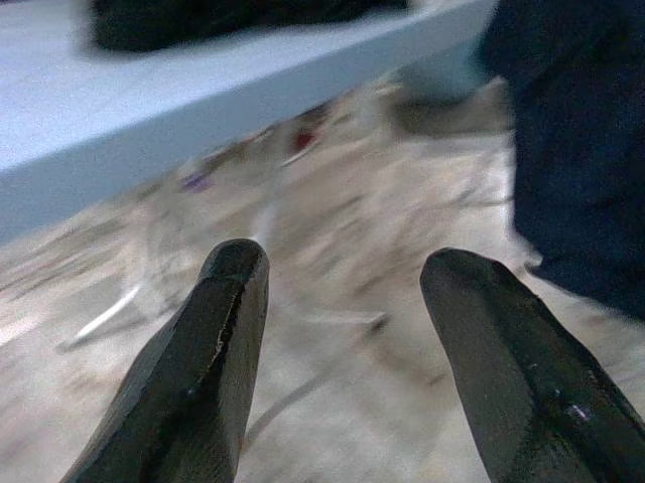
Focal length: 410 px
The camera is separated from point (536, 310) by 2.8 inches.
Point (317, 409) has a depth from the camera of 33.0 inches.
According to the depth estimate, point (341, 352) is 36.5 inches from the camera.
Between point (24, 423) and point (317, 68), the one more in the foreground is point (317, 68).
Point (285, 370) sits 35.4 inches from the camera.
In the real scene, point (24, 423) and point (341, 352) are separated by 26.1 inches, point to point.
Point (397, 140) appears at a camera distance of 35.8 inches.
